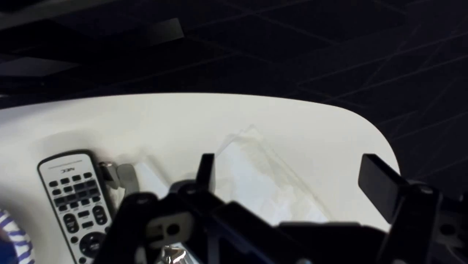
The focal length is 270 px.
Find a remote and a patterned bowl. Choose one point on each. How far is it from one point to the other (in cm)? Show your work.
Remote: pixel (78, 205), depth ≈ 26.7 cm
Patterned bowl: pixel (20, 241), depth ≈ 25.8 cm
Gap across the image ≈ 6.0 cm
Depth gap = 26.7 - 25.8 = 0.9 cm
Straight-line distance = √(gap across the image² + depth gap²) = √(6.0² + 0.9²) = 6.1 cm
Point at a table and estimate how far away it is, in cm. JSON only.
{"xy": [175, 117], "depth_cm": 29.2}
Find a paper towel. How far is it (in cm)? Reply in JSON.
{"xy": [263, 179], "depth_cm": 32.8}
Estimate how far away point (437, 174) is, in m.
1.443
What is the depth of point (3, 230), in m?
0.258
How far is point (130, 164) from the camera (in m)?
0.286
